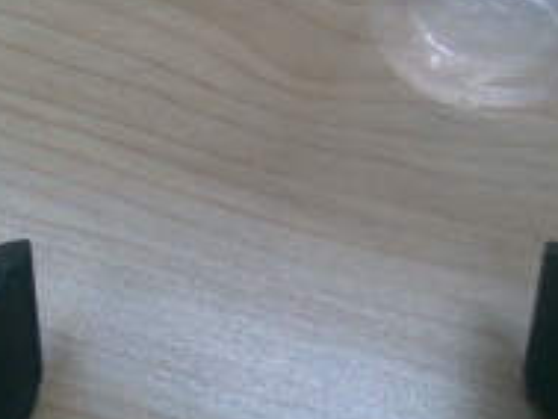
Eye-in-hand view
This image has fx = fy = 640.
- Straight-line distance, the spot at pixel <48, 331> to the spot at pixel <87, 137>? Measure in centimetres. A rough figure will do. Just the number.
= 4
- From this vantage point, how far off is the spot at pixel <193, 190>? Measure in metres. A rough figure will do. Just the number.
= 0.12
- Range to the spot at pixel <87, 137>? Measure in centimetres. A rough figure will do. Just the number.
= 13
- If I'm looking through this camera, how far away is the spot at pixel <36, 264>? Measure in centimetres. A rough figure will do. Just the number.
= 11
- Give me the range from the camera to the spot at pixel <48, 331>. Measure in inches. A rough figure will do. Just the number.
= 4
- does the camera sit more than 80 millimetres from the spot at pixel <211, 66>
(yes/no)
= yes
